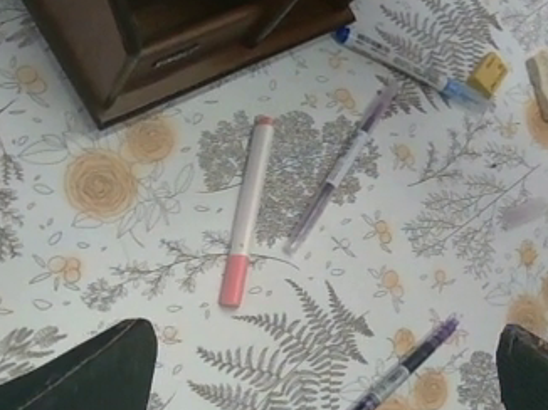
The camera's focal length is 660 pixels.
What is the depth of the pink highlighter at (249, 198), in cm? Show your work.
True size ~ 12.2 cm
Opposite edges: (229, 307), (265, 117)
Size in the image = sqrt((265 - 229)**2 + (307 - 117)**2) = 193 px
Distance from the camera = focal length * true size / size in the image = 660 * 12.2 / 193 = 41.7 cm
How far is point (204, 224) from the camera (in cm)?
39.9
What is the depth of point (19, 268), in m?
0.347
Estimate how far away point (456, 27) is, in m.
0.523
